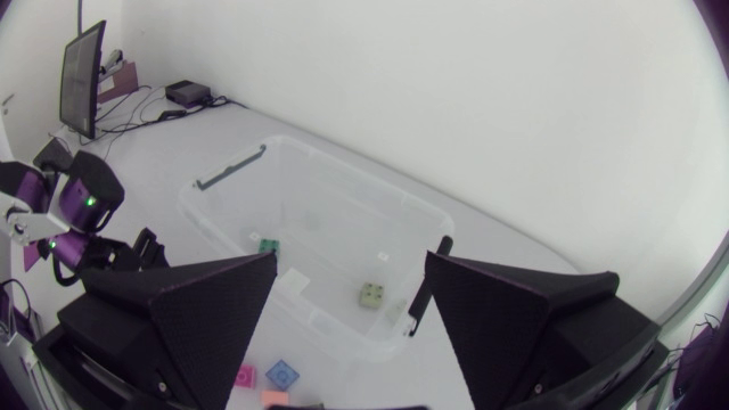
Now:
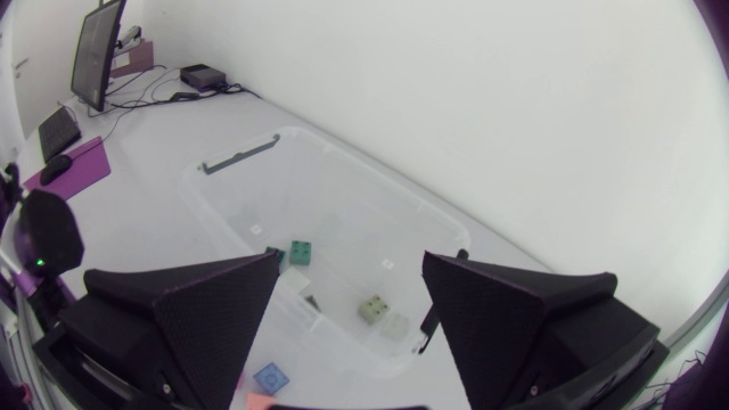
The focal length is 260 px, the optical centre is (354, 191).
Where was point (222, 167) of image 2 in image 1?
[215, 182]
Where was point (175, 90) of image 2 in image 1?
[163, 109]
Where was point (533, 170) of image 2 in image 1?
[517, 151]
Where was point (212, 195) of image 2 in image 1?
[209, 209]
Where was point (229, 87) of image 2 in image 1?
[214, 100]
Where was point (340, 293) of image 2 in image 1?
[339, 288]
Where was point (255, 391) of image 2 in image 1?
[269, 388]
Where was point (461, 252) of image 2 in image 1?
[445, 238]
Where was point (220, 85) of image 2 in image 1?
[206, 100]
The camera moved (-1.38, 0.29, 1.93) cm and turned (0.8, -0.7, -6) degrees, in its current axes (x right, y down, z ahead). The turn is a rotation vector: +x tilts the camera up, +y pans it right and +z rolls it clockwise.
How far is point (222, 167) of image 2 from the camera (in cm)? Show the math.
Same point in image 1: (215, 182)
Lens distortion: too large to triangulate
Estimated depth ≈ 28.4 cm
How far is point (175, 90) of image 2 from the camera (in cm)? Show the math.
Same point in image 1: (163, 109)
Lens distortion: too large to triangulate
Estimated depth ≈ 78.4 cm
